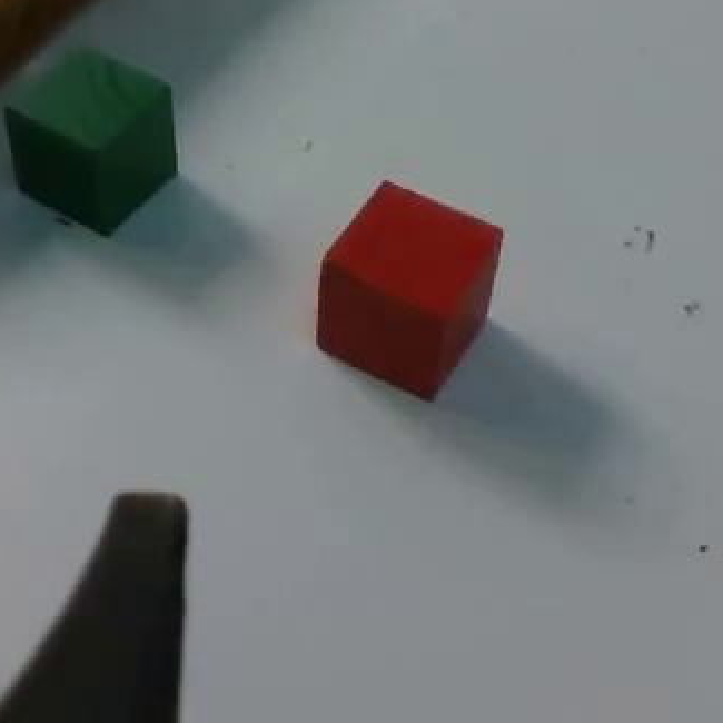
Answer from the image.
Imagine looking back at the camera from the far side of the scene. Would the green cube at <90, 127> be on your left or right compared to the red cube at <410, 268>?
Answer:
right
Claim one: the green cube at <90, 127> sits left of the red cube at <410, 268>. Claim two: the green cube at <90, 127> sits right of the red cube at <410, 268>. Which claim is false, the second claim or the first claim?
Answer:
the second claim
Measuring distance in pixels from the image's bottom edge, which of the red cube at <410, 268> or the green cube at <90, 127> is closer?
Answer:
the red cube
